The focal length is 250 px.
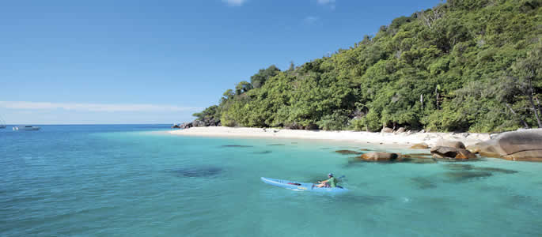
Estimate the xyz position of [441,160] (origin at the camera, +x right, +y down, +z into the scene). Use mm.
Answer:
(13596, 3367, 19516)

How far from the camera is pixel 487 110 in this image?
92.2 ft

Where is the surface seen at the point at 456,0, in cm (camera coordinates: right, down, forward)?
(5410, -3442, 7138)

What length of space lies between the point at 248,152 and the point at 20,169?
18.5m

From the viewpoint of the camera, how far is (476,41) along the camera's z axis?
45.5 m

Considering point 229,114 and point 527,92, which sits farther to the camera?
point 229,114

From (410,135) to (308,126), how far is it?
20223 millimetres

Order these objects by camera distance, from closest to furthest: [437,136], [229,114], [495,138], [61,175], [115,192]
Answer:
[115,192] < [61,175] < [495,138] < [437,136] < [229,114]

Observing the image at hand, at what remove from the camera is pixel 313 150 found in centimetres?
2788

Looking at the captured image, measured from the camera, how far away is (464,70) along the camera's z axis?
3519cm

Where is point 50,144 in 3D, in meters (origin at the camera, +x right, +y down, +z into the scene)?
(-34.59, 4.15, 38.44)

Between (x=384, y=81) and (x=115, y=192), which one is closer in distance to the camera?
(x=115, y=192)

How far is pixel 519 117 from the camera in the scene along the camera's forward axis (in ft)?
82.1

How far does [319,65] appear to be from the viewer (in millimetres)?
79125

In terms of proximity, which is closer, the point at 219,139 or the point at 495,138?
the point at 495,138

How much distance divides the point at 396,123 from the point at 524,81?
15573 millimetres

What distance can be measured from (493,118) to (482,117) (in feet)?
5.91

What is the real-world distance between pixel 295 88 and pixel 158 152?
40.3 m

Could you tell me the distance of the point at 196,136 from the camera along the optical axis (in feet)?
186

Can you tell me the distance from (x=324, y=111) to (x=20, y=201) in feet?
141

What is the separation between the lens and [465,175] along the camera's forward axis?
14898 mm

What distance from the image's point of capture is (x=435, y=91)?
3516cm

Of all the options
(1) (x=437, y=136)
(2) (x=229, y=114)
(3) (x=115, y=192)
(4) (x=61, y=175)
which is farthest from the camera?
(2) (x=229, y=114)
